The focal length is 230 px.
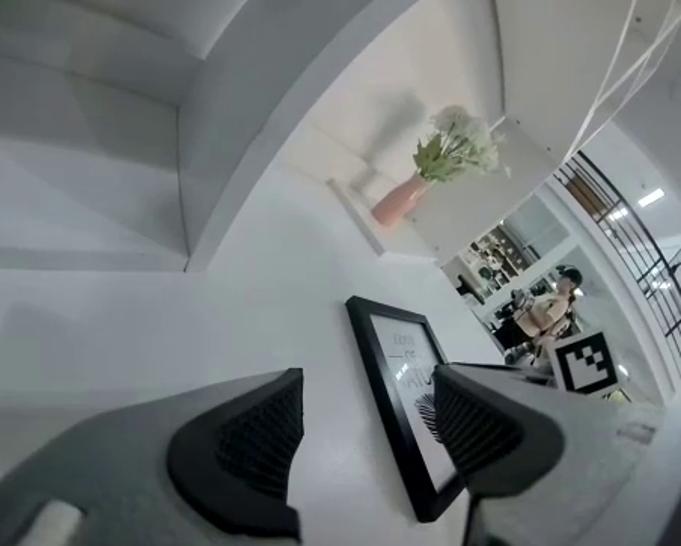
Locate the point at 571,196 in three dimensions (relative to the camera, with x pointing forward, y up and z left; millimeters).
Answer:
(2744, 1353, -4144)

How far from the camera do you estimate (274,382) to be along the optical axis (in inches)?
3.93

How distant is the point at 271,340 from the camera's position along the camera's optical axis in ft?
0.506

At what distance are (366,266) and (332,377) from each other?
19.3cm

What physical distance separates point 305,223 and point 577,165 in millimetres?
5590

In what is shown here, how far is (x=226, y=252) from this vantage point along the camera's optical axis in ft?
0.573

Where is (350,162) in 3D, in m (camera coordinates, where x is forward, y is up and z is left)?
(0.439, 0.228, -0.016)

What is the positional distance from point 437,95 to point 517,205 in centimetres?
40.9

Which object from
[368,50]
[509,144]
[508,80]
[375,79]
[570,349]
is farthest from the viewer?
[509,144]

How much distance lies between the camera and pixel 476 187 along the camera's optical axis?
0.611 meters

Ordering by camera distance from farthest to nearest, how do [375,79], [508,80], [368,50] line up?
[508,80] → [375,79] → [368,50]

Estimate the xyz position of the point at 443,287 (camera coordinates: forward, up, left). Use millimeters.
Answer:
(564, -41, -272)

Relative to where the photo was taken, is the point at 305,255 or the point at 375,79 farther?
the point at 375,79

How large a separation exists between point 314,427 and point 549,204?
16.358 feet

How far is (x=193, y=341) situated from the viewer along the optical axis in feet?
0.387

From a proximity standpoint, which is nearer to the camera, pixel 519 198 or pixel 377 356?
pixel 377 356

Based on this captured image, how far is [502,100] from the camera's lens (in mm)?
458

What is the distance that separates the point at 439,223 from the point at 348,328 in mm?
612

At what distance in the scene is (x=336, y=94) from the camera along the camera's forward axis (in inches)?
12.29

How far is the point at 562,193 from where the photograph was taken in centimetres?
284.2

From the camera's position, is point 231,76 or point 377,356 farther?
point 377,356

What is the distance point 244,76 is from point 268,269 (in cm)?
14.3

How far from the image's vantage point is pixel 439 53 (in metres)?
0.294
